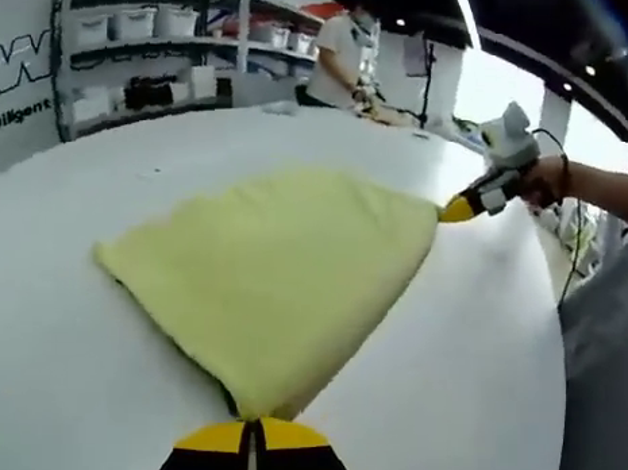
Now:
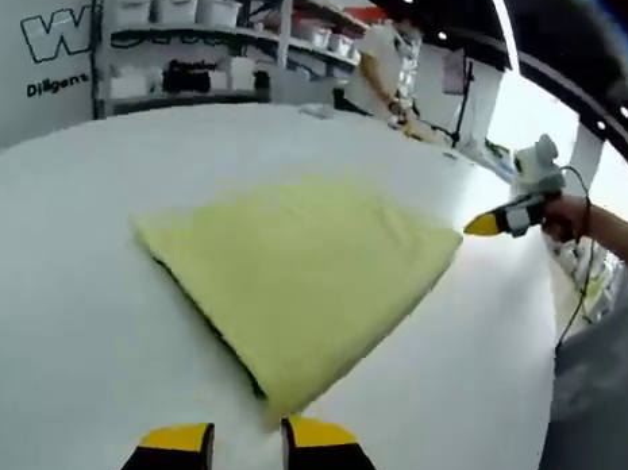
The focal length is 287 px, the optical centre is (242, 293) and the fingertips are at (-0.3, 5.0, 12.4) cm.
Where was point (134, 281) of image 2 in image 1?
[97, 305]
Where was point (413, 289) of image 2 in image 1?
[399, 270]
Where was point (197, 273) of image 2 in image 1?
[157, 287]
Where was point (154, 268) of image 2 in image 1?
[115, 288]
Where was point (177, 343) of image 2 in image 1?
[144, 363]
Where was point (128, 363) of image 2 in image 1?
[94, 394]
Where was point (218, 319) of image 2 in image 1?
[178, 333]
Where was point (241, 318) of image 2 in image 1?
[204, 327]
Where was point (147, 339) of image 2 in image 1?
[111, 365]
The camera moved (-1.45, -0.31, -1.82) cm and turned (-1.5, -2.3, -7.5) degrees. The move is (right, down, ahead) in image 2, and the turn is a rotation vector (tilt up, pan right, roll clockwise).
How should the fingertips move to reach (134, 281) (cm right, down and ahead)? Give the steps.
In image 1: (97, 305)
Lens distortion: too large to triangulate
Depth by eye ≈ 21.8 cm
Right of the camera ≈ -8.7 cm
Down from the camera ≈ -0.9 cm
From the fingertips = (right, down, depth) - fingertips = (-8.7, -0.9, 21.8) - (-0.3, 5.0, 12.4) = (-8.4, -5.9, 9.4) cm
If I closed now, would that point be between the fingertips? no
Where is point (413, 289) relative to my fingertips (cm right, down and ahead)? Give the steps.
In image 1: (399, 270)
Lens distortion: too large to triangulate
Depth by eye ≈ 24.1 cm
Right of the camera ≈ 16.5 cm
Down from the camera ≈ -0.3 cm
From the fingertips = (right, down, depth) - fingertips = (16.5, -0.3, 24.1) - (-0.3, 5.0, 12.4) = (16.8, -5.3, 11.7) cm
If I closed now, would that point be between the fingertips? no
